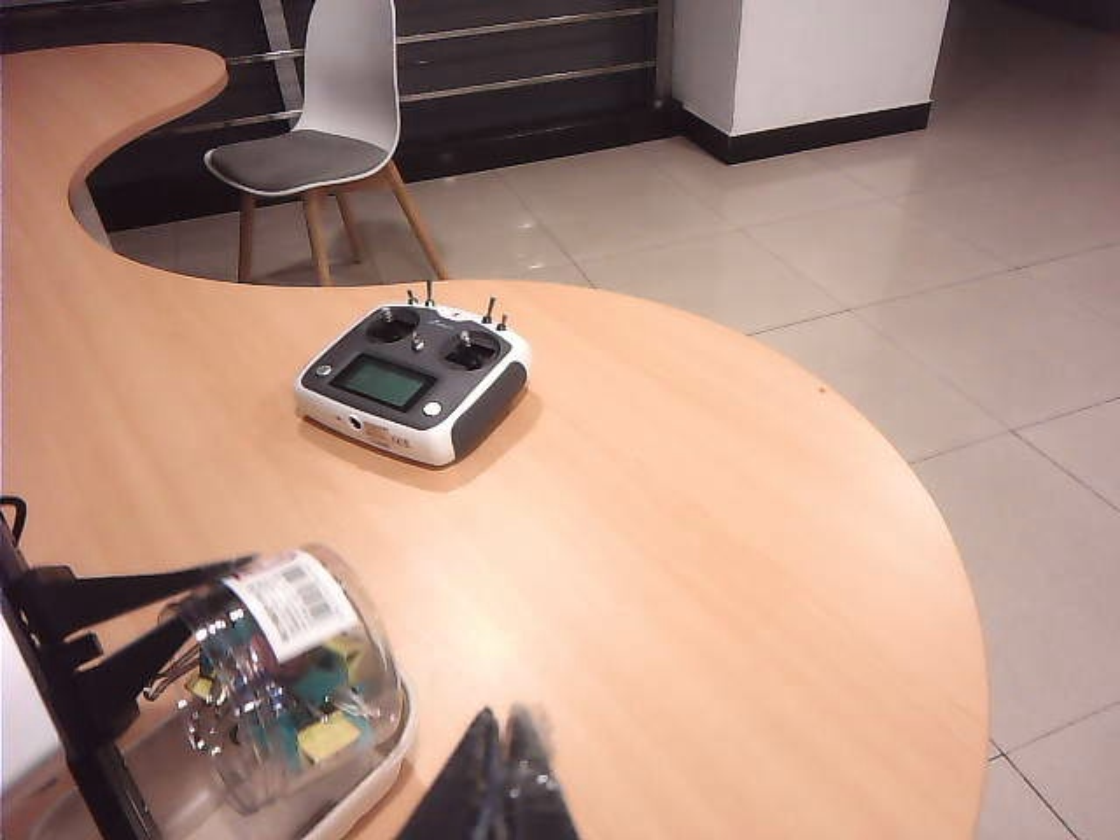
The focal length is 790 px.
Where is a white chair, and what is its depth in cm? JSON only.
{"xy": [322, 121], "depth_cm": 230.3}
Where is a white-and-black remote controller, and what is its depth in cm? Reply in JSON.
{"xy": [419, 378], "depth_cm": 66.0}
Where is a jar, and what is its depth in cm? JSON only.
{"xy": [280, 683], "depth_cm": 32.9}
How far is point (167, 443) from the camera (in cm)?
68.0
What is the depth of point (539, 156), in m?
3.43
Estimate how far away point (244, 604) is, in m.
0.33
